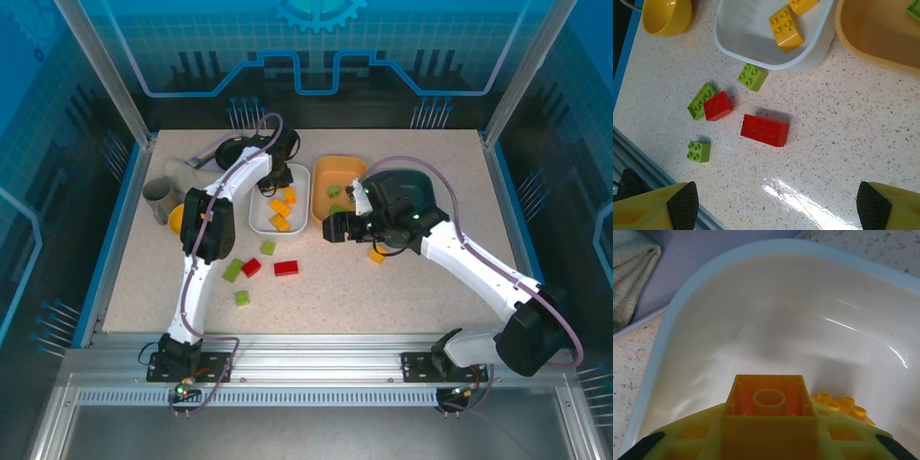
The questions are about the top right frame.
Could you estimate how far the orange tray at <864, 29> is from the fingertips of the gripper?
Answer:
23.4 centimeters.
